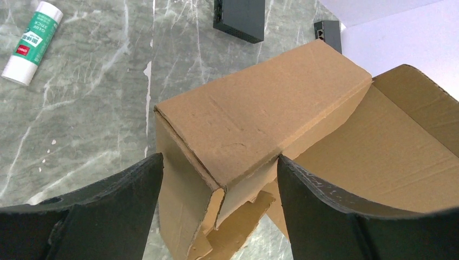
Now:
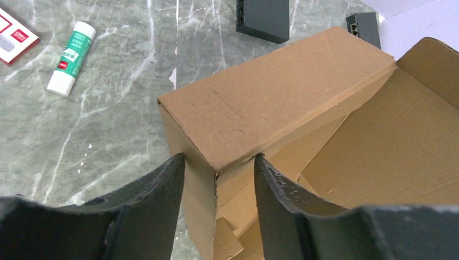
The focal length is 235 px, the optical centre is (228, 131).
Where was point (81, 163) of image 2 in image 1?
[43, 161]
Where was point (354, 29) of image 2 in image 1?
[321, 35]
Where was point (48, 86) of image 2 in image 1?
[4, 73]
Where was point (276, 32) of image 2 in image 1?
[252, 32]
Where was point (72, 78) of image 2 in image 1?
[34, 66]
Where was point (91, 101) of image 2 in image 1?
[56, 92]
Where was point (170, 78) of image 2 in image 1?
[144, 72]
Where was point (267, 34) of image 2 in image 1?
[243, 34]
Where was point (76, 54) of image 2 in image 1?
[39, 39]
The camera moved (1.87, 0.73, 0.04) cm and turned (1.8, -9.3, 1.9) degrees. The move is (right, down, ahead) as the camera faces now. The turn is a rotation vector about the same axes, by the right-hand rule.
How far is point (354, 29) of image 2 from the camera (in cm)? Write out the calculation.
In image 1: (321, 35)
Lens distortion: small
With the camera's turn undone = (321, 35) rotated by (-1.8, 9.3, -1.9) degrees = (363, 32)
Shift in x = 363 − 354 = 9 px, too small to triangulate
Estimated depth ≈ 56.0 cm
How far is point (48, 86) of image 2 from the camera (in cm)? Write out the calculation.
In image 1: (4, 73)
Lens distortion: small
With the camera's turn undone = (4, 73) rotated by (-1.8, 9.3, -1.9) degrees = (67, 93)
Shift in x = 67 − 48 = 19 px
Pixels from centre = 67 − 228 = -161 px
Depth = (focal length × move right − pixels from centre × move ahead) / shift = (235 × 1.87 − (-161) × 0.04) / 19 = (439.45 − (-6.44)) / 19 = 445.89 / 19 = 23.5 cm
